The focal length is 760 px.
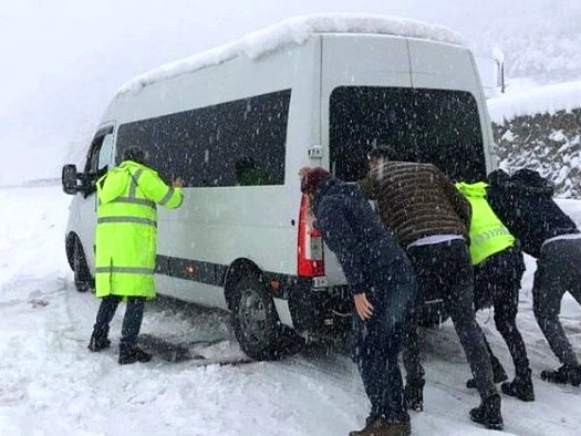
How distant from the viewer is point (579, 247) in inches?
197

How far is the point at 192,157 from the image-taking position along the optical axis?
6984mm

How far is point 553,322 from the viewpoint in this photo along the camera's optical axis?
522cm

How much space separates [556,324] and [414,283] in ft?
5.07

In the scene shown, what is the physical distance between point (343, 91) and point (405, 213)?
1.30m

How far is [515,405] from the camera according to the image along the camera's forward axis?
4.85 metres

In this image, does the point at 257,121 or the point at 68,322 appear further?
the point at 68,322

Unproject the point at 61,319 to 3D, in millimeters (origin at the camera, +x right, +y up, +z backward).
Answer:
(-2403, -1063, -8111)

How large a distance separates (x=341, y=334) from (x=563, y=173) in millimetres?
10158

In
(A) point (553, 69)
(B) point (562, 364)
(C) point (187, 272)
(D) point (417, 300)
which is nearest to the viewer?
(D) point (417, 300)

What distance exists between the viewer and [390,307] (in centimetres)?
418

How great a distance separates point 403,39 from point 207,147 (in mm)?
1998

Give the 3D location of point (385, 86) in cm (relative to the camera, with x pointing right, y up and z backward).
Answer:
(71, 97, -563)

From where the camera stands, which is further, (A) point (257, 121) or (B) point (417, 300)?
(A) point (257, 121)

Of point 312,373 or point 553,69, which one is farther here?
point 553,69

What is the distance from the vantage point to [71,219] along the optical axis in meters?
9.89

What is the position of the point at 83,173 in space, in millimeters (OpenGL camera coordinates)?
(-2413, 523, -9007)

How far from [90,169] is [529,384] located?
6.11m

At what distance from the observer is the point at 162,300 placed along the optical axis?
30.4 feet

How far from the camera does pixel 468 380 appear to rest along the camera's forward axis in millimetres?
5437

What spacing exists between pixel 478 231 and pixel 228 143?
2416 millimetres

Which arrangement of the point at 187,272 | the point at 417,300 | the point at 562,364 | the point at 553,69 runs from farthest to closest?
the point at 553,69 > the point at 187,272 > the point at 562,364 > the point at 417,300

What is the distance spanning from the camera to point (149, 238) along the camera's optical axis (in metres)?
6.49
